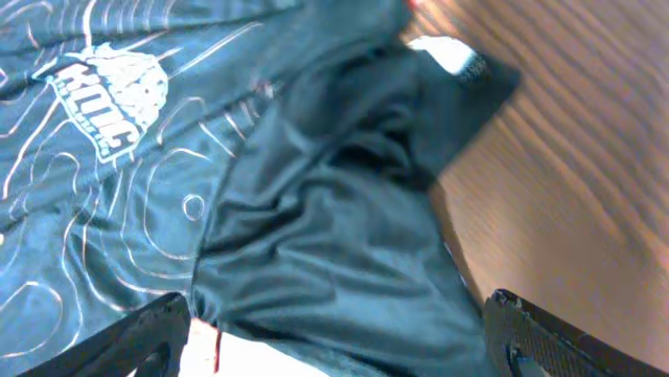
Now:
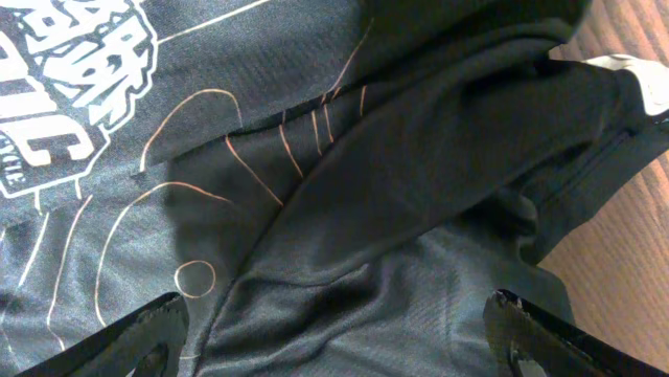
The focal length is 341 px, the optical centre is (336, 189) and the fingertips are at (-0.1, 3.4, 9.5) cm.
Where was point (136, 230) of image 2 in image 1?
[162, 179]
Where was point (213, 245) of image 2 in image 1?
[202, 185]
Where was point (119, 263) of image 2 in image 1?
[155, 199]
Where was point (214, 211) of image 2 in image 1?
[200, 164]
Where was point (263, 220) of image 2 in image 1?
[226, 168]
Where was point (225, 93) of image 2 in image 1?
[198, 99]
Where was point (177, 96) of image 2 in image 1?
[177, 104]
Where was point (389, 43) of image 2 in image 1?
[285, 57]
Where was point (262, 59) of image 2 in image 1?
[216, 78]
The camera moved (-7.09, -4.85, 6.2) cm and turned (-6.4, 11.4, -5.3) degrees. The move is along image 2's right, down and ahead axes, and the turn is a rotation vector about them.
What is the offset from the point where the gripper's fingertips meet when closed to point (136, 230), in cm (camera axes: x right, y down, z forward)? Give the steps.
In image 1: (162, 179)
Lens distortion: small
With the camera's turn undone = (162, 179) rotated by (6.4, -11.4, 5.3) degrees = (66, 114)
Shift in y = 114 - 230 = -116 px
Pixels from centre = 114 - 189 = -75 px
Depth = (focal length * move down - pixels from centre * move ahead) / shift = (341 * (-4.85) - (-75) * 6.2) / (-116) = (-1653.85 - (-465)) / (-116) = -1188.85 / (-116) = 10.2 cm
Right of the camera = (x - centre x) * depth / focal length = (136 - 336) * 10.2 / 341 = -6.0 cm
Down from the camera = (y - centre y) * depth / focal length = (230 - 189) * 10.2 / 341 = 1.2 cm
From the fingertips = (right, down, depth) - fingertips = (-6.0, 1.2, 10.2) - (-0.1, 3.4, 9.5) = (-5.9, -2.2, 0.7) cm
If I closed now, would that point be between the fingertips? no
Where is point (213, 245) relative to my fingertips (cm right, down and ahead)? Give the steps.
In image 1: (202, 185)
Lens distortion: small
With the camera's turn undone = (202, 185) rotated by (6.4, -11.4, 5.3) degrees = (117, 127)
Shift in y = 127 - 245 = -118 px
Pixels from centre = 127 - 189 = -62 px
Depth = (focal length * move down - pixels from centre * move ahead) / shift = (341 * (-4.85) - (-62) * 6.2) / (-118) = (-1653.85 - (-384.4)) / (-118) = -1269.45 / (-118) = 10.8 cm
Right of the camera = (x - centre x) * depth / focal length = (213 - 336) * 10.8 / 341 = -3.9 cm
Down from the camera = (y - centre y) * depth / focal length = (245 - 189) * 10.8 / 341 = 1.8 cm
From the fingertips = (right, down, depth) - fingertips = (-3.9, 1.8, 10.8) - (-0.1, 3.4, 9.5) = (-3.8, -1.6, 1.3) cm
If I closed now, would that point be between the fingertips? no
